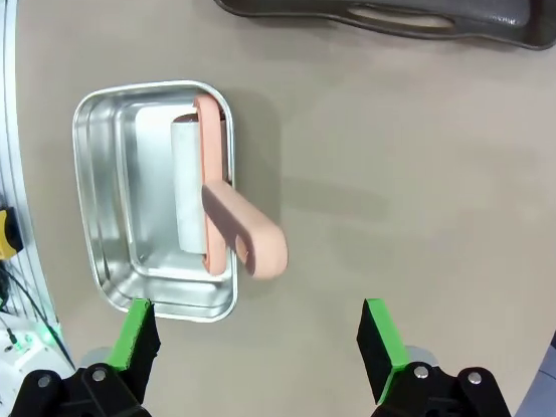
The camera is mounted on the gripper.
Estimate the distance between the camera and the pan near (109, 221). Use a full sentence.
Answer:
The pan near (109, 221) appears at a camera distance of 29.9 centimeters.
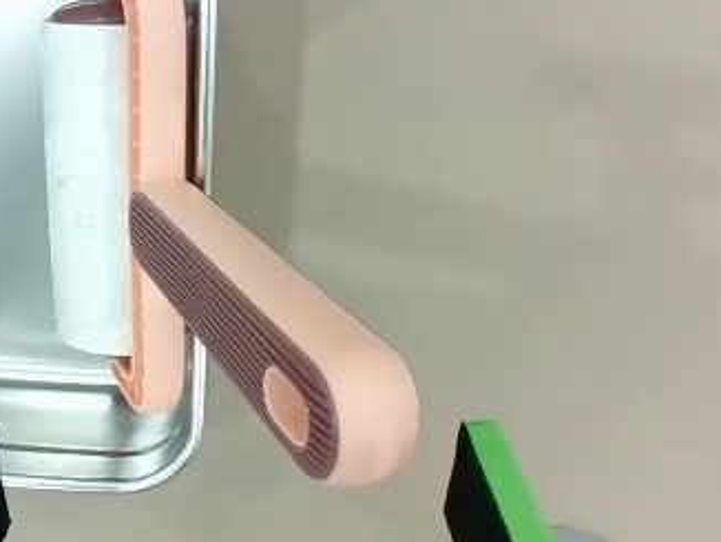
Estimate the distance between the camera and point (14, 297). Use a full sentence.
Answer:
Point (14, 297) appears at a camera distance of 26.9 centimeters.
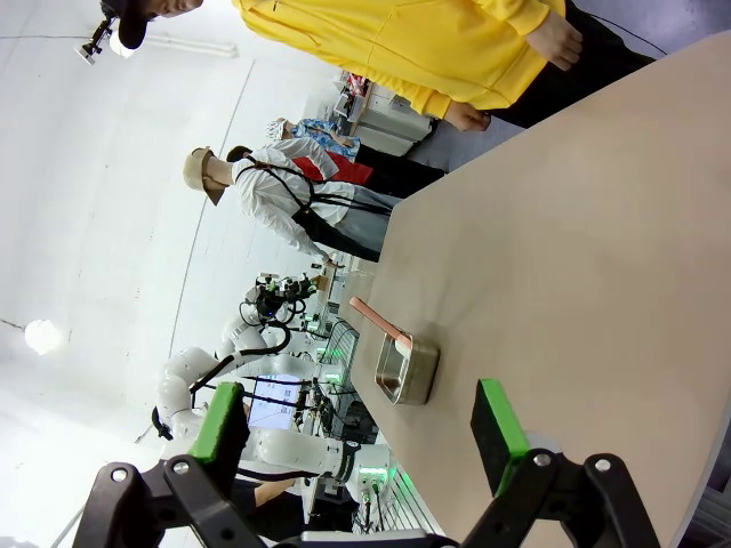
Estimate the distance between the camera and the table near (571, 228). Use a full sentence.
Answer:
The table near (571, 228) appears at a camera distance of 42.7 centimeters.
